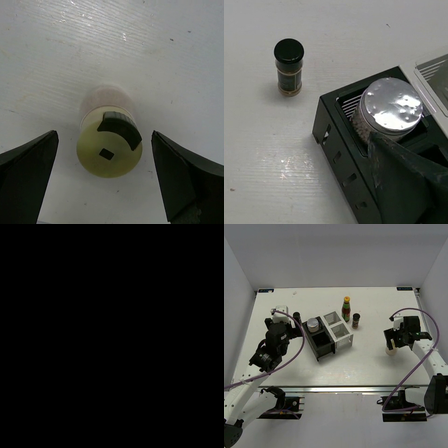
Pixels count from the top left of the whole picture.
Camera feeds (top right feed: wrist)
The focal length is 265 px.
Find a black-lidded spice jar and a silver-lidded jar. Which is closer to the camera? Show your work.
Black-lidded spice jar: at (289, 67), depth ≈ 36.1 cm
Silver-lidded jar: at (391, 105), depth ≈ 24.9 cm
Compare the depths: 24.9 < 36.1
Closer to the camera: silver-lidded jar
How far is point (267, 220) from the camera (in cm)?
36.5
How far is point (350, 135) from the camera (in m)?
0.283
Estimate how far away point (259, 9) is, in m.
0.519
